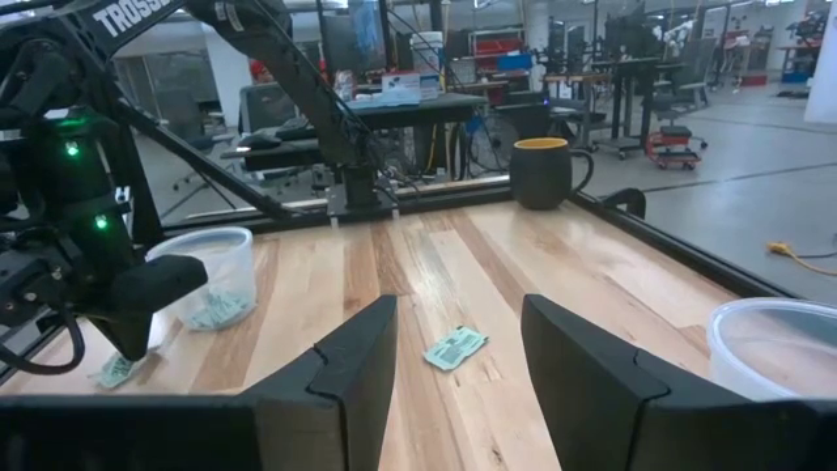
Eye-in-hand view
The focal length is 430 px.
* **fingertip plane to the pale mint Truvia packet at <446, 355> (meters):** 0.23
* **TCP vertical move in camera frame for the pale mint Truvia packet at <446, 355>:** down
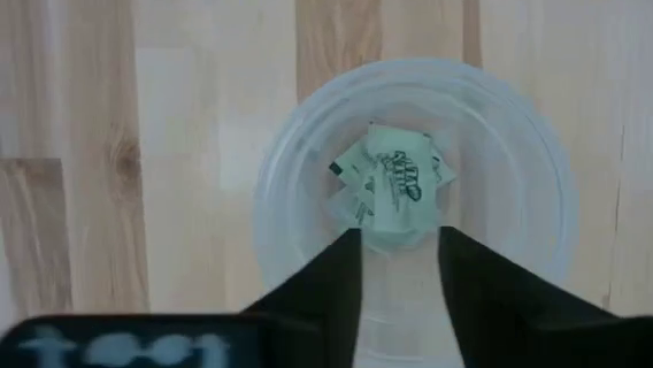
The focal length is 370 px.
* **fingertip plane to the pale mint Truvia packet at <392, 169> (meters):** 0.07
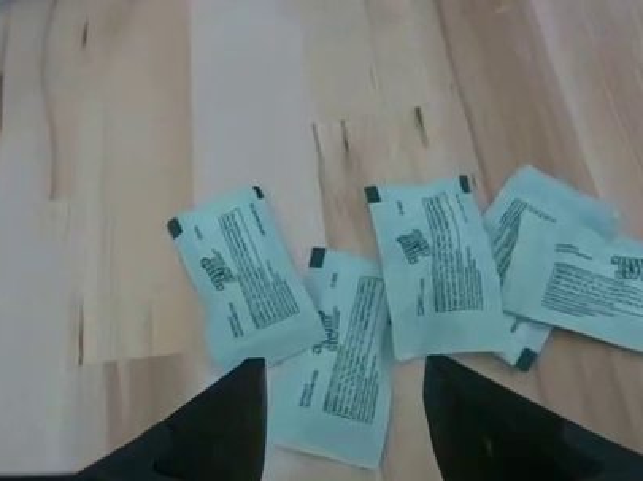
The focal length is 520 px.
* **fingertip plane to the pale green Stevia packet at <334, 381> (meters):** 0.03
